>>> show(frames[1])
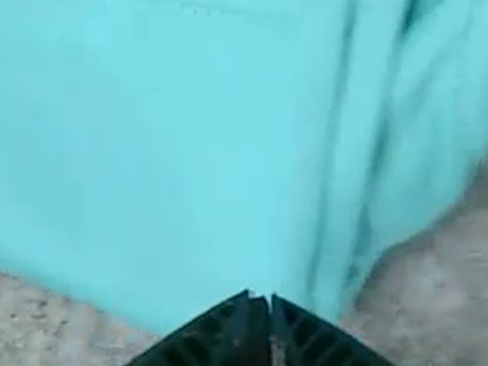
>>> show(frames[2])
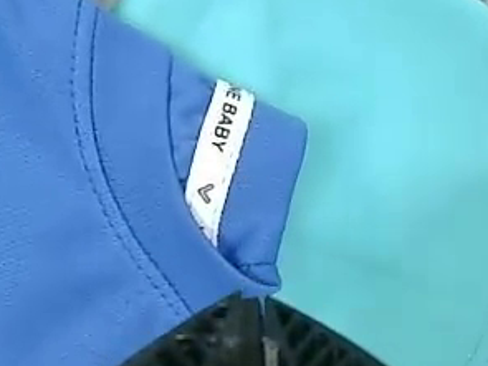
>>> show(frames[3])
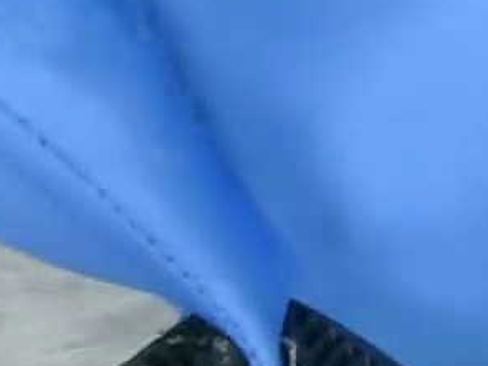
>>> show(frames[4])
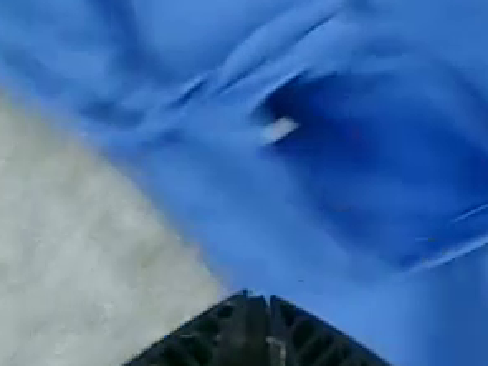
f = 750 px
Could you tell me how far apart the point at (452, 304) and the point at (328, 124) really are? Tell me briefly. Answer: Straight line: 52 mm.
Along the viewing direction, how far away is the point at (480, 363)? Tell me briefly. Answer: About 175 mm from the camera.
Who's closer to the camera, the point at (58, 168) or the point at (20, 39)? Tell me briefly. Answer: The point at (20, 39) is nearer the lens.
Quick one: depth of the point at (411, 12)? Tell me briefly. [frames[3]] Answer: Looks like 139 mm.
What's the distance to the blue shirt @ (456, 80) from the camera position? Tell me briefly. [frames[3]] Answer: 141 mm.
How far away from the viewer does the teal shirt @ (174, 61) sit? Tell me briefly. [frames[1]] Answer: That's 144 mm.
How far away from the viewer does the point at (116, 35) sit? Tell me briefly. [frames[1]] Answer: The point at (116, 35) sits about 144 mm away.
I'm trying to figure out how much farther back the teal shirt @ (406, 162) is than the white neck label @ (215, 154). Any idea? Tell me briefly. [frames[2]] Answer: Something like 45 mm.
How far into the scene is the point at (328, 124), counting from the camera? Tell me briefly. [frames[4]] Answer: About 179 mm.
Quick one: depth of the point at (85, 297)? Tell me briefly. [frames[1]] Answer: About 161 mm from the camera.
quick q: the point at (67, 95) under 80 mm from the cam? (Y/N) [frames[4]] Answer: N
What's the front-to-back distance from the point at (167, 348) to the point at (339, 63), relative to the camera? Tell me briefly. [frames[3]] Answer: by 26 mm
